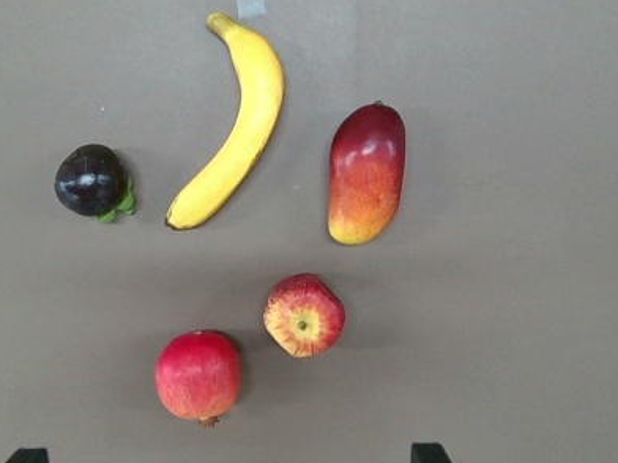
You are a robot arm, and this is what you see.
1. Camera distance of the banana seen at (259,112)? Give it in millimetres. A rough figure will do.
506
2. How far off is the point at (352,317) from whoever took this picture? Give it in millimetres. A rough figure will do.
579
3. I need to know: is the point at (63,104) over 1000 mm from the camera? Answer yes or no.
No.
4. Let me know the depth of the point at (3,24). Give it in millimetres. A rough figure will do.
519
5. So how far away from us is the point at (29,369) in this picture? Give it in millimetres. A rough figure will do.
579
6. Estimate the distance from the camera to the point at (450,328). Give it in millimetres. A rough figure will do.
584
7. Checking: how far is the point at (588,281) from my camera right now? Give it in millimetres. A rough figure will do.
579
8. Determine the distance from the banana seen at (259,112) to the point at (3,24). Give it in millimetres. A rough figure will do.
242
